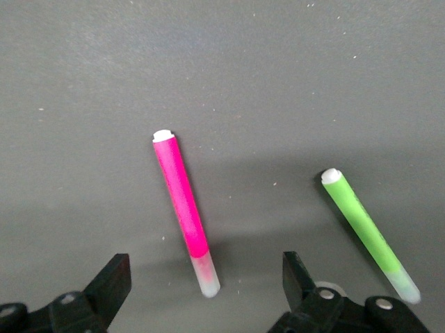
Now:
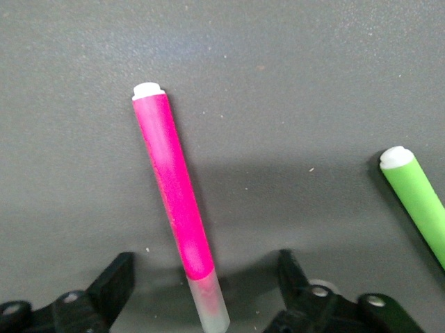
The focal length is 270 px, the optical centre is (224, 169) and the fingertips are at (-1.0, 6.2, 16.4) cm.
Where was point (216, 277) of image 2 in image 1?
[210, 256]
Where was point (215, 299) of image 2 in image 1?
[209, 270]
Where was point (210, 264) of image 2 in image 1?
[205, 248]
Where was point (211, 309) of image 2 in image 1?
[206, 277]
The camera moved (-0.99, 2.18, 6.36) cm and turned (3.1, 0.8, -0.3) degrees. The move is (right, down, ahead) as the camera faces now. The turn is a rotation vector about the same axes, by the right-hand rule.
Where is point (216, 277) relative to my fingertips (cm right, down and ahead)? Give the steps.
In image 1: (210, 256)
Lens distortion: small, but the parallax is too slight for a reliable depth
Estimated depth ≈ 14.7 cm
Right of the camera = (x − centre x) × depth ÷ focal length = (216 − 224) × 14.7 ÷ 270 = -0.4 cm
Down from the camera = (y − centre y) × depth ÷ focal length = (277 − 169) × 14.7 ÷ 270 = 5.9 cm
From the fingertips = (right, down, depth) − fingertips = (-0.4, 5.9, 14.7) − (-1.0, 6.2, 16.4) = (0.6, -0.3, -1.7) cm
If I closed now, would that point be between the fingertips? yes
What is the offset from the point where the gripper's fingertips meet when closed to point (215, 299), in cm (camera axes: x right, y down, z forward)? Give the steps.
In image 1: (209, 270)
Lens distortion: small, but the parallax is too slight for a reliable depth
Estimated depth ≈ 14.4 cm
Right of the camera = (x − centre x) × depth ÷ focal length = (215 − 224) × 14.4 ÷ 270 = -0.5 cm
Down from the camera = (y − centre y) × depth ÷ focal length = (299 − 169) × 14.4 ÷ 270 = 6.9 cm
From the fingertips = (right, down, depth) − fingertips = (-0.5, 6.9, 14.4) − (-1.0, 6.2, 16.4) = (0.5, 0.7, -2.0) cm
If I closed now, would that point be between the fingertips? yes
